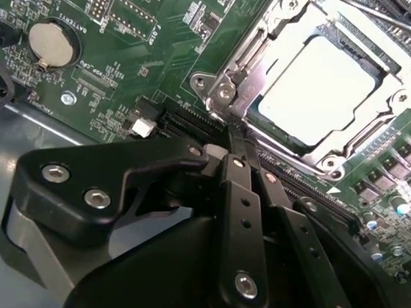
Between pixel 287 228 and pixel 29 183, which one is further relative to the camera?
pixel 287 228

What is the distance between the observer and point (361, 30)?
0.404ft

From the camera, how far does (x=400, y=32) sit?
12.3cm

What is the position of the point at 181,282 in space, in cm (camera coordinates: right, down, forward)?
(-0.5, 2.9, 6.4)

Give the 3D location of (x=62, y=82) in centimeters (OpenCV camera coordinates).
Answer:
(-7.3, -3.6, 15.0)

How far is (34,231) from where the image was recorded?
70 millimetres

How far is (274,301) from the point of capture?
6.8 centimetres

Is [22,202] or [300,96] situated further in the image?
[300,96]

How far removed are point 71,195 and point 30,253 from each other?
0.019 m

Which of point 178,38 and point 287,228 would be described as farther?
point 178,38

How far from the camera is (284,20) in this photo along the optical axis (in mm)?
120

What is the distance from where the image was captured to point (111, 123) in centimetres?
16.1

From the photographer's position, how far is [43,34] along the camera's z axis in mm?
132

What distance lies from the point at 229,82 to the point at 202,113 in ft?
0.080

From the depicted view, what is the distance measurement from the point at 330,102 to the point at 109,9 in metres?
0.109

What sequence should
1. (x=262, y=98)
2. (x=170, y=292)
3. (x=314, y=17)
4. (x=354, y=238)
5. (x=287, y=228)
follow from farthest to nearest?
(x=354, y=238)
(x=262, y=98)
(x=314, y=17)
(x=287, y=228)
(x=170, y=292)

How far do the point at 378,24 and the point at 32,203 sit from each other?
0.143 m

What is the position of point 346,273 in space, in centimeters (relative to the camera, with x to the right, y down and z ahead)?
(4.5, 3.8, 9.1)

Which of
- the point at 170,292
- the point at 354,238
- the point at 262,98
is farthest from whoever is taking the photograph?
the point at 354,238

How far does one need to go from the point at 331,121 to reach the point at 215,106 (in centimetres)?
5.7

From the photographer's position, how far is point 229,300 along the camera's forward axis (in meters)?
0.058

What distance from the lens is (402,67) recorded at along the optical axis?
0.130 meters

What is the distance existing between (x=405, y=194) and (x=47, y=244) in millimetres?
186
